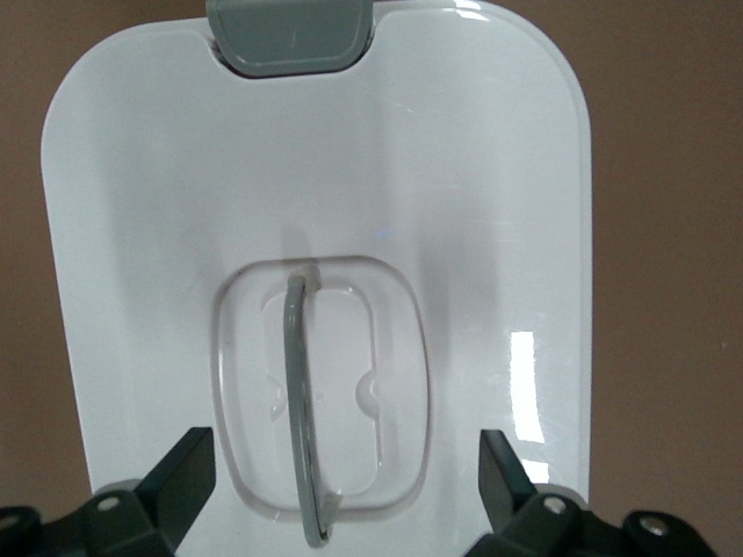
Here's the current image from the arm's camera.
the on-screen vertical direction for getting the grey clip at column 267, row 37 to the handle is down
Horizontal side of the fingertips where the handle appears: left
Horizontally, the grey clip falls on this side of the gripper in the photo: left
